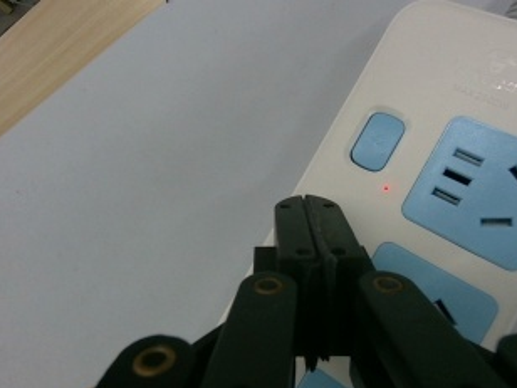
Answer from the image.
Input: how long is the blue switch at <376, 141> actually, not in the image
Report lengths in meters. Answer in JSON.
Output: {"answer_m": 0.019}
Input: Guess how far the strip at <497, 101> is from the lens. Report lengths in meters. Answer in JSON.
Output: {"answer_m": 0.103}
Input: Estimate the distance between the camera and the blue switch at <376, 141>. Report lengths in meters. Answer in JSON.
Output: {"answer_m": 0.111}
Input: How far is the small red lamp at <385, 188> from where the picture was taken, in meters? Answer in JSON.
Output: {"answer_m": 0.108}
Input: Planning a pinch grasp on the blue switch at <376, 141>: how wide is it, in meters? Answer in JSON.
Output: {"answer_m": 0.011}
